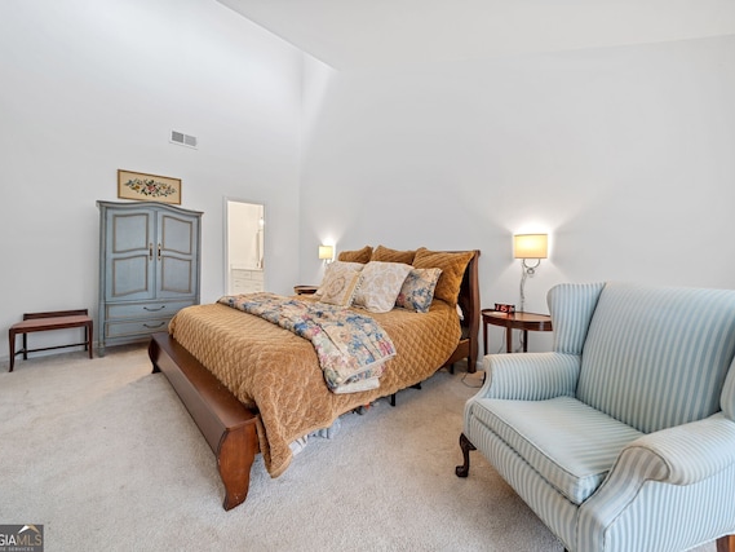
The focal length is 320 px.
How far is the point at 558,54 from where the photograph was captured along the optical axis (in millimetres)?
2659

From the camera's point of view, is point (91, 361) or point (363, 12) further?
point (91, 361)

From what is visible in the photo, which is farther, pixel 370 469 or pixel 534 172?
pixel 534 172

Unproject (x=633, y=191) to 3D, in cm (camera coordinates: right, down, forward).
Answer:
(198, -62, 236)

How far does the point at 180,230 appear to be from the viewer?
380cm

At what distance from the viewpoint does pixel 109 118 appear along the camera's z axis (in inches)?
147

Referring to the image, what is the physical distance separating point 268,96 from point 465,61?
3207 millimetres

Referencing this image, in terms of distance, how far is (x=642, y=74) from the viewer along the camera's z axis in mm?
2319

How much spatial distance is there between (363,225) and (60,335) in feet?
11.7

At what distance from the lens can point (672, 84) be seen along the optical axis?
2.21 m

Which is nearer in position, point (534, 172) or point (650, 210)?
point (650, 210)

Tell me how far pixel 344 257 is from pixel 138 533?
10.1 ft

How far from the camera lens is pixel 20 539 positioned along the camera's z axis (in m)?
1.26

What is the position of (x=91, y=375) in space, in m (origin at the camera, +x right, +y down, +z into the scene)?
(-2.38, 0.86, 2.86)

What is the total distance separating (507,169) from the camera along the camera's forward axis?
2984mm

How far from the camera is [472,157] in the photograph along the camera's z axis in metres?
3.21

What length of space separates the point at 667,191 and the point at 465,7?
187cm

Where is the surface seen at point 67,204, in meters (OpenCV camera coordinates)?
(-3.18, -0.75, 3.53)

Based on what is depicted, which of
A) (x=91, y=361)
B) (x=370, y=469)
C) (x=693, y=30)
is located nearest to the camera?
(x=370, y=469)

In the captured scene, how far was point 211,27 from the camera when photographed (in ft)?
14.6

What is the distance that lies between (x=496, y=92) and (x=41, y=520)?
408 centimetres

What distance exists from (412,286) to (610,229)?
5.22 feet

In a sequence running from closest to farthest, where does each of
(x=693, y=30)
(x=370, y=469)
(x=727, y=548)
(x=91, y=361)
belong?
(x=727, y=548), (x=370, y=469), (x=693, y=30), (x=91, y=361)
